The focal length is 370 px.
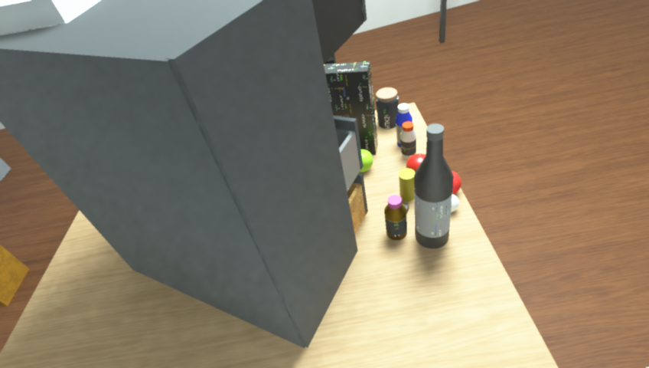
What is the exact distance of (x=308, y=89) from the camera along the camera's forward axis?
0.541 metres

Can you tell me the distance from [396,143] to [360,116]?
17.2 cm

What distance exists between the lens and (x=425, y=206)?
2.486 feet

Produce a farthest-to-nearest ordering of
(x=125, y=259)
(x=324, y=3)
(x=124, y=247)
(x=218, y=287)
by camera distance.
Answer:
(x=125, y=259), (x=124, y=247), (x=218, y=287), (x=324, y=3)

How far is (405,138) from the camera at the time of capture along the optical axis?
1028 millimetres

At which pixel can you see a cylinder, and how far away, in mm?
(406, 184), 917 mm

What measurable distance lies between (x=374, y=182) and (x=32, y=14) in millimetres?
781

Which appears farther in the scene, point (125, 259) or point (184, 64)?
point (125, 259)

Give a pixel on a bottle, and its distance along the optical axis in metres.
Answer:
(433,192), 0.723 metres

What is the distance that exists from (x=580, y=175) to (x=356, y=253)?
1.679 metres

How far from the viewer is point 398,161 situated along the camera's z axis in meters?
1.078

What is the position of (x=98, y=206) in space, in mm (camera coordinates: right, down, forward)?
(-436, 44, 720)

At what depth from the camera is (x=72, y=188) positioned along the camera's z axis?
71.7cm

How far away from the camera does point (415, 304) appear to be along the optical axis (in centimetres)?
75.1

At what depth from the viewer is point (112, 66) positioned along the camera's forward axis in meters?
0.377

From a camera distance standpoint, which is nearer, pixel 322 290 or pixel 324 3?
pixel 324 3

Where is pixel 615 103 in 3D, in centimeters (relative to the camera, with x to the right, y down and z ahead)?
(181.7, -50.4, 233.1)

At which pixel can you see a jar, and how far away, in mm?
(386, 107), 1141 mm

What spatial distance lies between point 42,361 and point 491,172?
6.728ft

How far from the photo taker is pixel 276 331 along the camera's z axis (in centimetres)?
73.5
